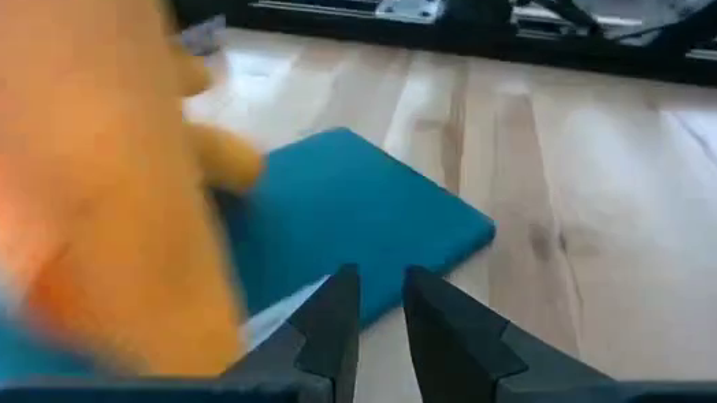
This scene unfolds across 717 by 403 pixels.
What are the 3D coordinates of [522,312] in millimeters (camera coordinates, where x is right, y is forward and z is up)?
(62, 171, -42)

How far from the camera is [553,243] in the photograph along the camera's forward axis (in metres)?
0.202

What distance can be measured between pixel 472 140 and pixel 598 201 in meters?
0.077

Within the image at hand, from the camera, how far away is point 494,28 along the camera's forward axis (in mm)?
367

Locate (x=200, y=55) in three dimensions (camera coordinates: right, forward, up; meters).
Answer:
(-0.129, 0.357, 0.120)

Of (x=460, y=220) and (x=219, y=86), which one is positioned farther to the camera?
(x=219, y=86)

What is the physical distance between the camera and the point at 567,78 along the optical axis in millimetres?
359

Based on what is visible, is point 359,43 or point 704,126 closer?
point 704,126

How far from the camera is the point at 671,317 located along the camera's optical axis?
173 mm

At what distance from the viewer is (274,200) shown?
8.03 inches

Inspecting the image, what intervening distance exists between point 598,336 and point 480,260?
2.00 inches

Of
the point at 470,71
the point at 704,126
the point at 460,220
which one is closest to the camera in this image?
the point at 460,220

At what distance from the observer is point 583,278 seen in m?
0.187

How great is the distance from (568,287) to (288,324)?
0.481 ft

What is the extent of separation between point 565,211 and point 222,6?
0.590 ft

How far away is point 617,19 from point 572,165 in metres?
0.204

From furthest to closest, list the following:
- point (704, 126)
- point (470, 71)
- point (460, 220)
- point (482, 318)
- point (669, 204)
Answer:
point (470, 71)
point (704, 126)
point (669, 204)
point (460, 220)
point (482, 318)

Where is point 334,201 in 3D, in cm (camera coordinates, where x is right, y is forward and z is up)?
(-1.1, 20.6, 0.0)

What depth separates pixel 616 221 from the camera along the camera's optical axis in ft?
0.715

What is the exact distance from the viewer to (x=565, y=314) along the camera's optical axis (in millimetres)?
171

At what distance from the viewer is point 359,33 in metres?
0.395

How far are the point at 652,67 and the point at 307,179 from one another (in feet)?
1.009
